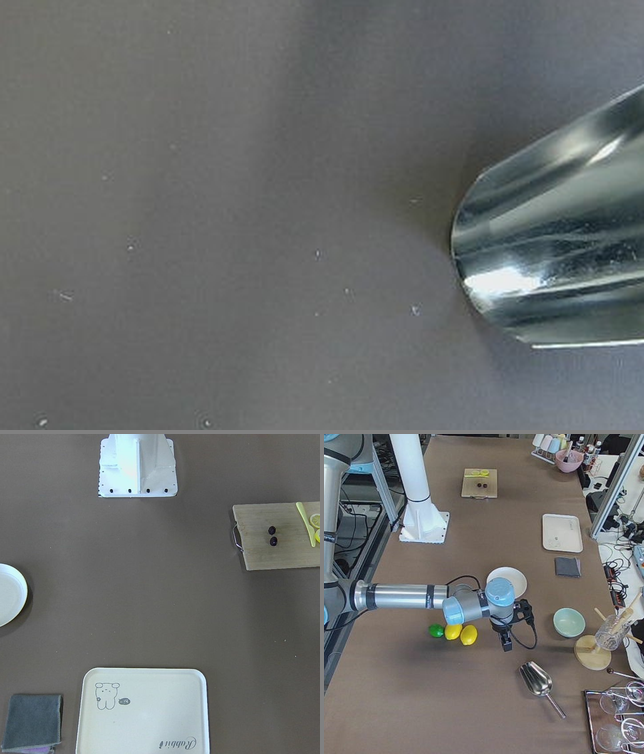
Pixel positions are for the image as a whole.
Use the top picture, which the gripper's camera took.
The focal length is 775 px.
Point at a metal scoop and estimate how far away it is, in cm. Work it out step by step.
Location: (637, 235)
Edge pixels: (608, 103), (620, 344)
Span in pixels = √((620 - 608)² + (344 - 103)²) = 241 px
True span ≈ 9.1 cm
Depth = focal length · true span / span in pixels = 775 · 9.1 / 241 = 29.3 cm
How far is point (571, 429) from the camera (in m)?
0.305
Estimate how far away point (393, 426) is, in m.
0.306
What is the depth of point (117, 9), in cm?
32.1
